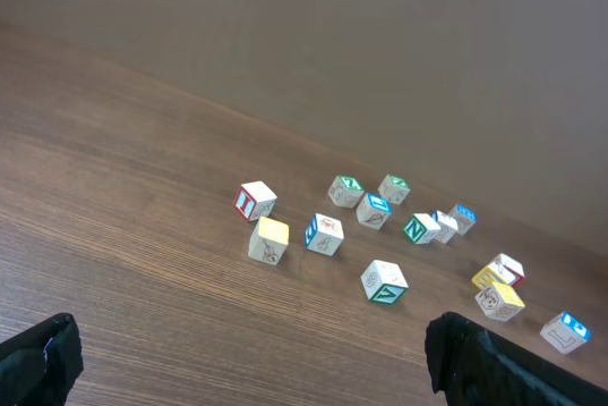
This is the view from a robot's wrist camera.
(1) Can you confirm the jaws are lined up with the pale wooden cube at <271, 235> to within 5 cm? Reply YES or NO.
Solution: NO
(2) From the wrist camera, does the white cube at <323, 235> show up left or right of the gripper?
Solution: right
(3) What distance along the pointing axis separates the jaws from the top cube at <255, 200>? Use centimetres. Roughly is fine.
Solution: 27
(4) For this image, determine the depth of the white cube at <323, 235>. Use centimetres. Roughly is fine.
Solution: 38
